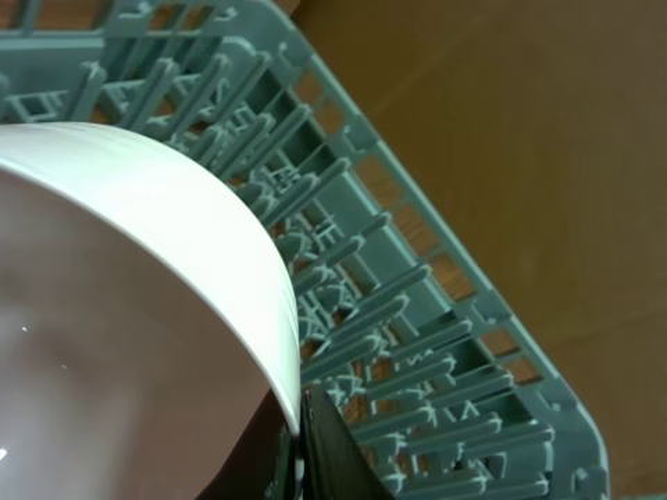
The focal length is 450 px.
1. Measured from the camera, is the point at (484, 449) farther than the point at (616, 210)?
no
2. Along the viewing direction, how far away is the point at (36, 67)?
245 mm
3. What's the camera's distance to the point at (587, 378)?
579 mm
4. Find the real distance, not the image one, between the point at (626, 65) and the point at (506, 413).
362 mm
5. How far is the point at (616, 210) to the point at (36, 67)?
549 mm
